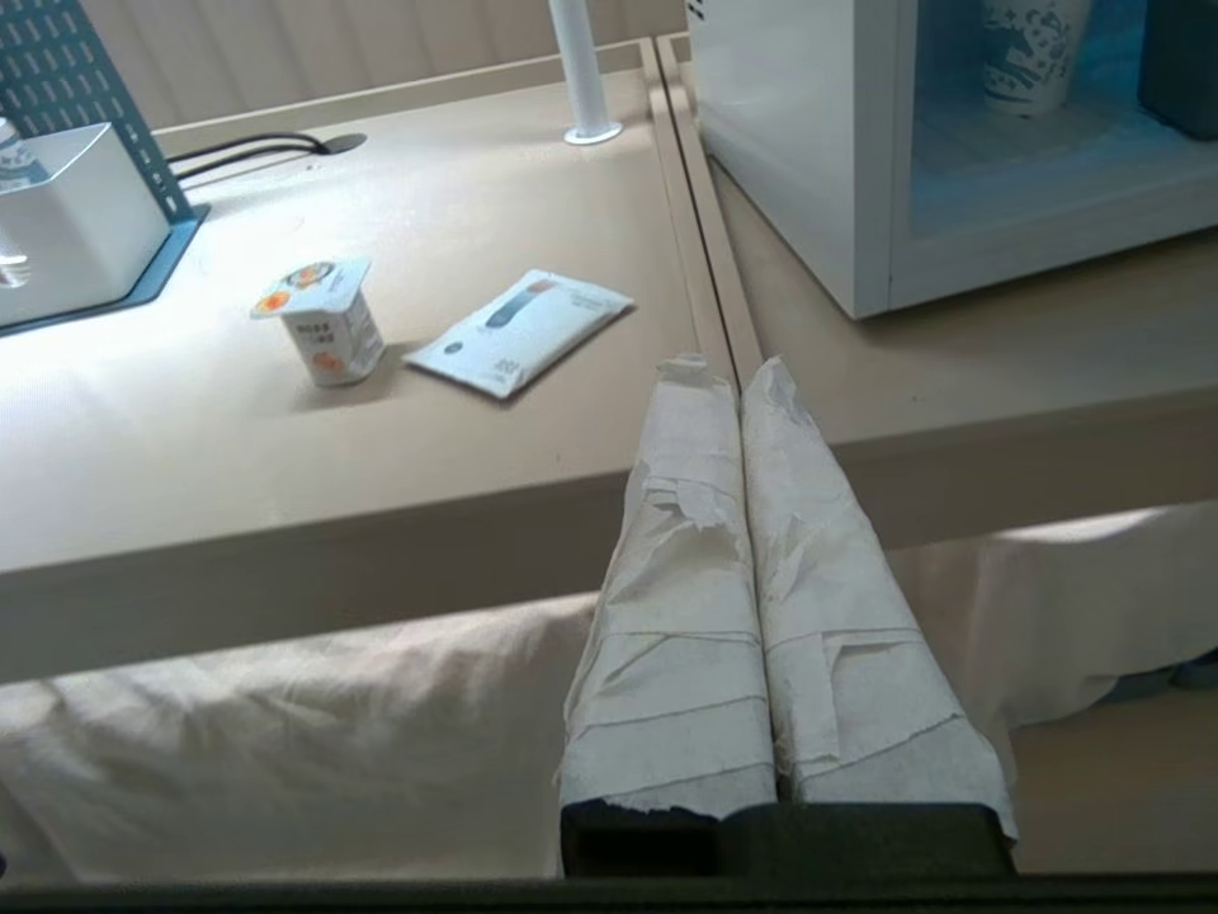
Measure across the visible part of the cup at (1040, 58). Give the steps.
Physical size ≈ 5.6 cm
Opposite edges: (983, 58), (1076, 58)
Size in pixels = 1076 - 983 = 93 px
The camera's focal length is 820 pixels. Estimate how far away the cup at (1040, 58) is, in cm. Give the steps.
Depth = focal length × physical size / size in pixels = 820 × 5.6 / 93 = 49.4 cm
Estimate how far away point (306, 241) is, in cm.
71.4
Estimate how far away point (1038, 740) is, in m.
0.789
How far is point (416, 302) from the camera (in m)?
0.596
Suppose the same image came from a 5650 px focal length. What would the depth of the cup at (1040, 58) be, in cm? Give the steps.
Depth = focal length × physical size / size in pixels = 5650 × 5.6 / 93 = 340.2 cm
